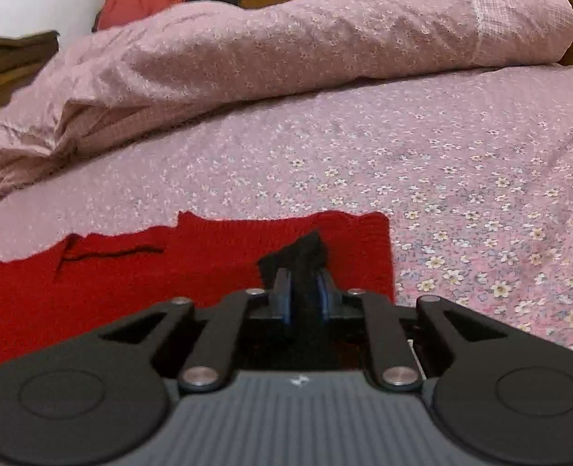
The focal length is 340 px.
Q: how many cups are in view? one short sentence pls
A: There are no cups in view.
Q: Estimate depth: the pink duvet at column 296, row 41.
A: It's 461 mm away.
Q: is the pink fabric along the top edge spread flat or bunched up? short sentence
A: It's bunched up into a thick roll.
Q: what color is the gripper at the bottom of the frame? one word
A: Black
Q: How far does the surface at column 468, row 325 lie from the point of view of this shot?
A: Around 77 mm.
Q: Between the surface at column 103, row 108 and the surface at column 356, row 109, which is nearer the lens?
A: The nearer one is the surface at column 356, row 109.
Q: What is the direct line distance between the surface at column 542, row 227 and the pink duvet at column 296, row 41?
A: 435 mm or so.
